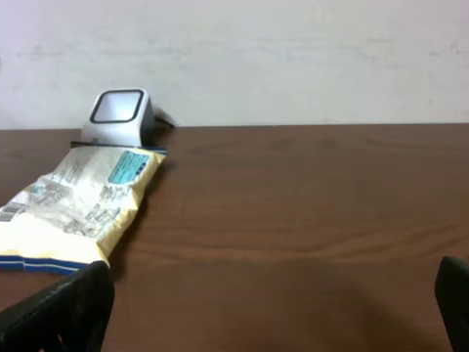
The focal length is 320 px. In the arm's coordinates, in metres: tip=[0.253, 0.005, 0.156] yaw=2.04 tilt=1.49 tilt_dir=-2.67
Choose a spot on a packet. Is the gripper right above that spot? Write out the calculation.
Packet: at (54, 231)
Going straight down, the gripper lands: below the image
Offset right in the image ≈ -0.204 m
Offset up in the image ≈ 0.158 m
Image right, in the arm's axes = (cos(yaw), sin(yaw)) = (cos(2.04), sin(2.04)) = (-0.452, 0.892)
Image up, in the arm's axes = (-sin(yaw), cos(yaw)) = (-0.892, -0.452)
Move = offset right * image right + offset up * image up = -0.204 * (-0.452, 0.892) + 0.158 * (-0.892, -0.452) = (-0.049, -0.253) m
Target = tip + move = (0.253, 0.005) + (-0.049, -0.253) = (0.204, -0.248) m
Distance to move = sqrt((-0.049)^2 + (-0.253)^2) = 0.258 m
Lined up (within 0.02 m)? 0.258 >= 0.02, so no
